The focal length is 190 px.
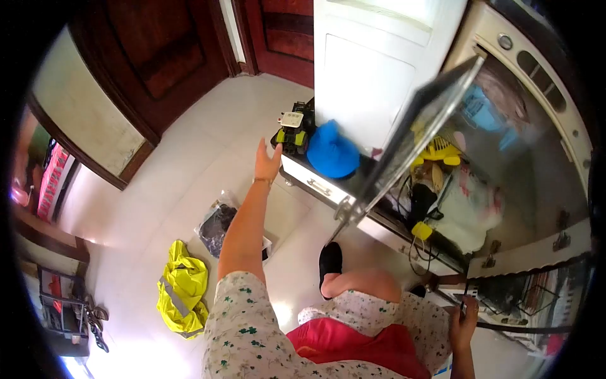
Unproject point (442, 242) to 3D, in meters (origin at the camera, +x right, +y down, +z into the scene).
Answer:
(0.427, 0.153, 0.500)

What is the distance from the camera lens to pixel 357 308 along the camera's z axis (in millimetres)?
328

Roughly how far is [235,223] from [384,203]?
0.42 metres

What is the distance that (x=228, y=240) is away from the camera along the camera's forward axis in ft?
1.05

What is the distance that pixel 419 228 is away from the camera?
0.49 meters

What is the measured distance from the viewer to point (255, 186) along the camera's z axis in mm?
433

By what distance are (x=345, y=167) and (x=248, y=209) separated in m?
0.32

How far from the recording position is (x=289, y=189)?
2.914 feet

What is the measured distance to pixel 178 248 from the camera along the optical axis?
2.517 ft

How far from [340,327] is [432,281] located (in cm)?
60.1

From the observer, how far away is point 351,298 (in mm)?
355

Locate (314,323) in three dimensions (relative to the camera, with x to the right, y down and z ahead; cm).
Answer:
(1.4, 28.9, 36.4)

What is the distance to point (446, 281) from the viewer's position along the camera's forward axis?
0.58 meters

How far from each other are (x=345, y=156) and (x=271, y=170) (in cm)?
23.1

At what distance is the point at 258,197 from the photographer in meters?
0.41

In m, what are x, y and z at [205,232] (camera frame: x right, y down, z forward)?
(-0.441, 0.162, 0.734)

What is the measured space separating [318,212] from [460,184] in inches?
22.30
